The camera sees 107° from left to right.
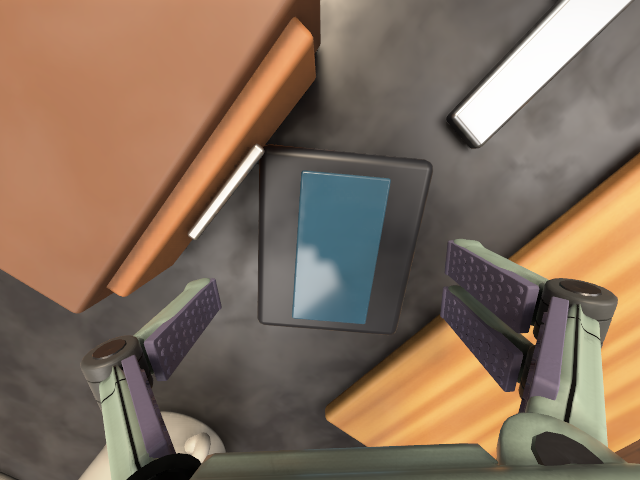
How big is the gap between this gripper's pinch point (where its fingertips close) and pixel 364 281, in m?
0.03

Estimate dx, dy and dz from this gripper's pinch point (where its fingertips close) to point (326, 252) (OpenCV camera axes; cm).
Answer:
(-0.1, -1.7, 1.6)

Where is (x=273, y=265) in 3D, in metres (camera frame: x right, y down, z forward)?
(-0.029, 0.016, 0.150)

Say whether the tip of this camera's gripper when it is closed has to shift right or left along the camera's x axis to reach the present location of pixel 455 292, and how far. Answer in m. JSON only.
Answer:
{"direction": "right", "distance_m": 0.063}

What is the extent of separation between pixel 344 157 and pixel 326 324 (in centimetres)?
10.9

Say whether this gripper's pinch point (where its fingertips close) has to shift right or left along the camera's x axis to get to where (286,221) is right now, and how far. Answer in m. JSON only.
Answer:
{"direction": "left", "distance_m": 0.025}

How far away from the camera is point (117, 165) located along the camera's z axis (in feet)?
0.31

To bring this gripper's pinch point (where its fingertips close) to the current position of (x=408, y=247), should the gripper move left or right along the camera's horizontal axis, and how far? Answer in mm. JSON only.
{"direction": "right", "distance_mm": 49}

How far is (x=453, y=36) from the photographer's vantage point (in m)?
0.13

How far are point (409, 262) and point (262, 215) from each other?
0.10 meters

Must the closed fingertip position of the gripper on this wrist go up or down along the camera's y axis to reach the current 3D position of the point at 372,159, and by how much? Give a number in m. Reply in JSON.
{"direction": "up", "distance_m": 0.069}

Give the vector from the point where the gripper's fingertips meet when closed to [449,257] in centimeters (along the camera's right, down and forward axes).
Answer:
(5.9, -1.6, -0.9)

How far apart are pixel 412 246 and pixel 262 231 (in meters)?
0.09

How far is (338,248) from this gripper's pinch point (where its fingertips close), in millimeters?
25

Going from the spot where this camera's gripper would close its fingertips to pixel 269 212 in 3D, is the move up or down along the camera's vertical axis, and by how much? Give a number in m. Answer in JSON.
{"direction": "up", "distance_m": 0.041}

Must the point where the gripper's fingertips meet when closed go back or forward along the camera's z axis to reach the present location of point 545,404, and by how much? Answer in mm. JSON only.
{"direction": "back", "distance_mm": 84}

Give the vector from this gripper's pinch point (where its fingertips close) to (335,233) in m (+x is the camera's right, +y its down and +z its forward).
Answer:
(0.004, -0.029, 0.012)

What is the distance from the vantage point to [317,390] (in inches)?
8.20

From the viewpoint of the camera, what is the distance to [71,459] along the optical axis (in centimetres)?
23.9

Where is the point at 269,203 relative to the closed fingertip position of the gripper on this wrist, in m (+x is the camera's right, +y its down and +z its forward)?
(-0.035, -0.046, 0.010)
